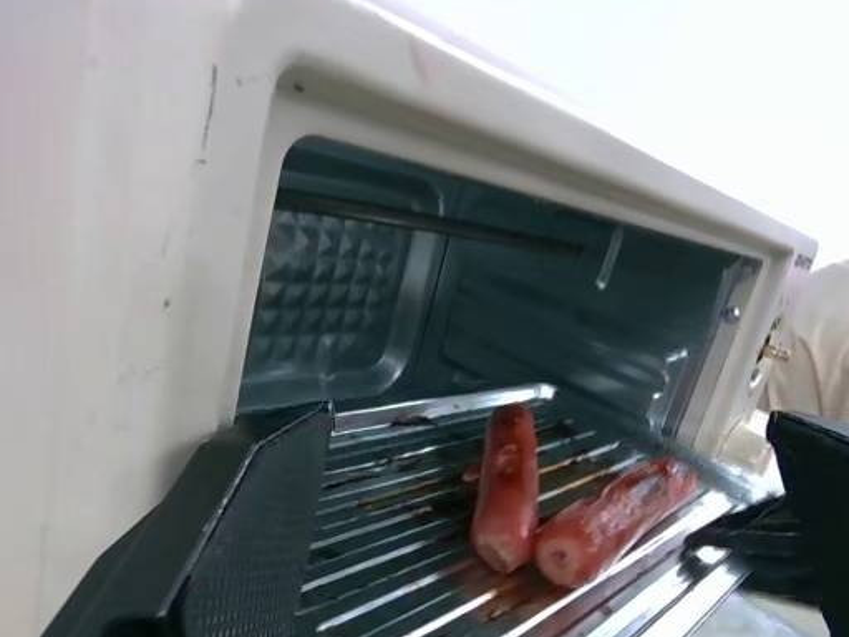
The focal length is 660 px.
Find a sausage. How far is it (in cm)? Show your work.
Position in the image: (582, 541)
Opposite edges: (595, 496), (634, 542)
Apparent span = sqrt((634 - 595)**2 + (542 - 496)**2) = 60 px
Actual span ~ 2.2 cm
Distance = focal length * actual span / apparent span = 660 * 2.2 / 60 = 24.2 cm
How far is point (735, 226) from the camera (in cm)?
26.3
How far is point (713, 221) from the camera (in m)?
0.253
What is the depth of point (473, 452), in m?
0.342
